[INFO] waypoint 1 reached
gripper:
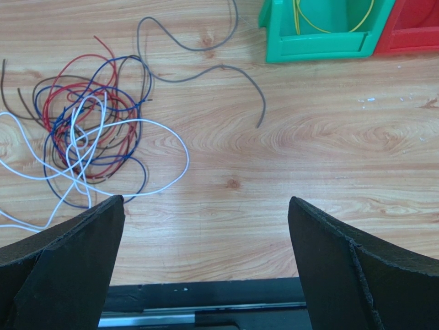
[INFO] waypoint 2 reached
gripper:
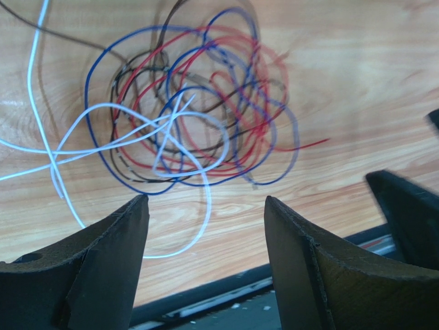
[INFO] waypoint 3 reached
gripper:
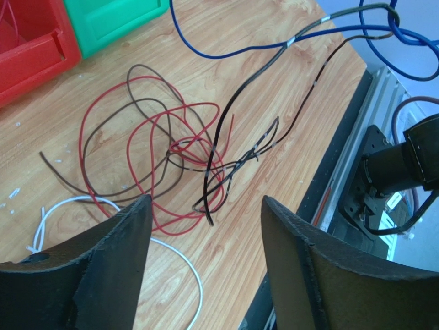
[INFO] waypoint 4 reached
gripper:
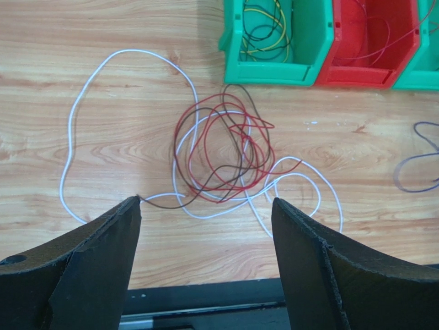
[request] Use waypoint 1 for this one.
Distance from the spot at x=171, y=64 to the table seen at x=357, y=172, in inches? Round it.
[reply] Approx. 10 in
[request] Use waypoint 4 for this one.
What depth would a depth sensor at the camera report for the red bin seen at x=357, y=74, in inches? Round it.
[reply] Approx. 16 in
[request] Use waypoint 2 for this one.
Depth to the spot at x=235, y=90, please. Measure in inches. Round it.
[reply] Approx. 10 in
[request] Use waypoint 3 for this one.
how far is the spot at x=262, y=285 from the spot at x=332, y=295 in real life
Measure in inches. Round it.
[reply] Approx. 10 in
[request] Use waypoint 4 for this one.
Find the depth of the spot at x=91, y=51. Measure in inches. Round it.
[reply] Approx. 14 in
